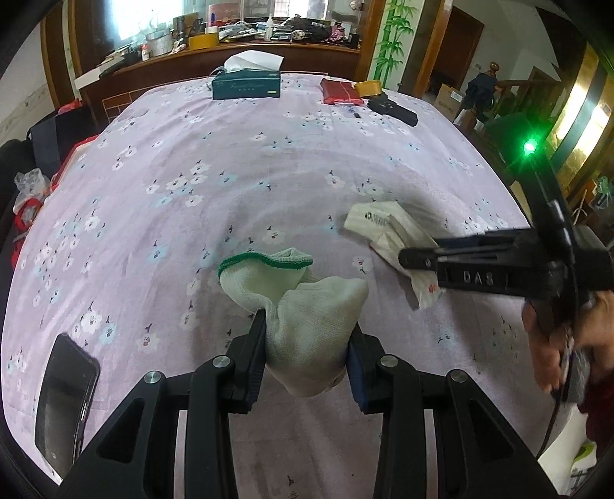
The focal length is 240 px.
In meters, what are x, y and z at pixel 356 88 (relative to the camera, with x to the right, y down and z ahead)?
(0.121, -0.400, 0.452)

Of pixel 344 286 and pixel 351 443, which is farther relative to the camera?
pixel 351 443

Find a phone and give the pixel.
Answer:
(63, 399)

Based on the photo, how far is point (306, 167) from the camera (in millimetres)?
286

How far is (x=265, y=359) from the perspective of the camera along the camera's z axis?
0.314 feet

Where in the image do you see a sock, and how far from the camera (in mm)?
(307, 319), 98 mm

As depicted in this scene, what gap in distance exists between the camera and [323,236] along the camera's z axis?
0.232 m

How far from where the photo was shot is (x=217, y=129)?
32.3 cm

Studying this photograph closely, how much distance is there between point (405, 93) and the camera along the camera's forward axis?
768 millimetres

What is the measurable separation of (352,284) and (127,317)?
195mm

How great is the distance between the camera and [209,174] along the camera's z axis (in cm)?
26.4

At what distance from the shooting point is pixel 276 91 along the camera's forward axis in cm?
39.7

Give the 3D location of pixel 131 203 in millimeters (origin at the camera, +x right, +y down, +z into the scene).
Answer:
(-215, -64, 230)

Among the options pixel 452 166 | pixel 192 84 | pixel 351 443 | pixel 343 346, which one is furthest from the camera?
pixel 192 84

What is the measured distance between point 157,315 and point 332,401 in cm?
16.0

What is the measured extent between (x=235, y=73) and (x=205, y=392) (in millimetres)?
534

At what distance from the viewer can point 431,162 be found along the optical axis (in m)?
0.339

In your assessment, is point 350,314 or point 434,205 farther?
point 434,205

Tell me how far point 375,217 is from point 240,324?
0.505ft
